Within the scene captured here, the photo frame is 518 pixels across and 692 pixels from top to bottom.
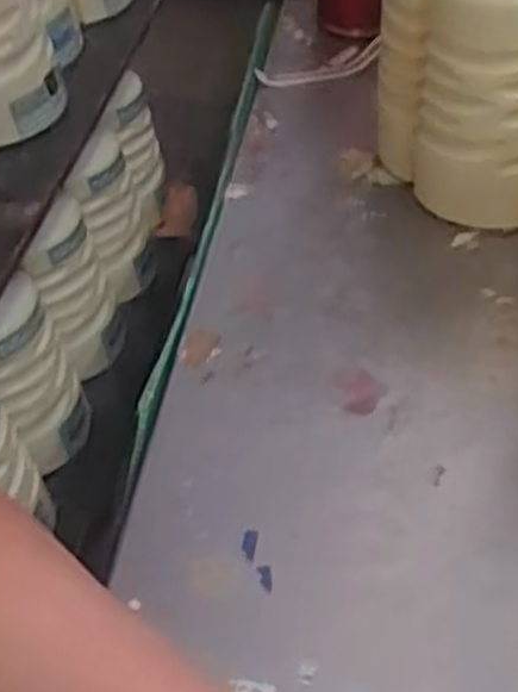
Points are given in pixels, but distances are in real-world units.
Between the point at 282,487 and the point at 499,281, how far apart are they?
233 mm

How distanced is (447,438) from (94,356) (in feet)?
1.56

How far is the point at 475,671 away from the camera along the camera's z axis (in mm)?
431

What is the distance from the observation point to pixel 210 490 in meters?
0.50

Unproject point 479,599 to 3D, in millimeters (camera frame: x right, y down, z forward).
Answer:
(110, 127, 456)

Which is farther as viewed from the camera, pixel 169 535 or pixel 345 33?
pixel 345 33

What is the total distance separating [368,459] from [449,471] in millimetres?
46

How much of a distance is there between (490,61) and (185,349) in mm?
262

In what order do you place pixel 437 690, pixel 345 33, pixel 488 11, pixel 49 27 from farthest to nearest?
pixel 345 33, pixel 49 27, pixel 488 11, pixel 437 690

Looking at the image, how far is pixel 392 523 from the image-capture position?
487 millimetres

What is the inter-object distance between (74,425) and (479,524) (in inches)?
16.74

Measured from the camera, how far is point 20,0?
67.5 cm

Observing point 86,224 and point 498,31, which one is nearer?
point 498,31

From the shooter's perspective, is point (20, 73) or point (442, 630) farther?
point (20, 73)

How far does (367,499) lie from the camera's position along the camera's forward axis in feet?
1.64

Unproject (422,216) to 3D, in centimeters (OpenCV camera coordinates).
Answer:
(12.0, -9.6, 67.1)

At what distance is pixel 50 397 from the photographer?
808 millimetres

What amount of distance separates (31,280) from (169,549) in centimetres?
38.2

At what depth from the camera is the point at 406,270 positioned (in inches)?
25.50

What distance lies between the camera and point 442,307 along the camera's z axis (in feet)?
2.04

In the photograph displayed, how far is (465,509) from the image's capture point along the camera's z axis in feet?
1.62

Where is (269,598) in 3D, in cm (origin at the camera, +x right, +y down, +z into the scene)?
(0.5, 12.6, 45.7)

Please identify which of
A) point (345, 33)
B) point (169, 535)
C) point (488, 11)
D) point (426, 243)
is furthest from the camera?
point (345, 33)
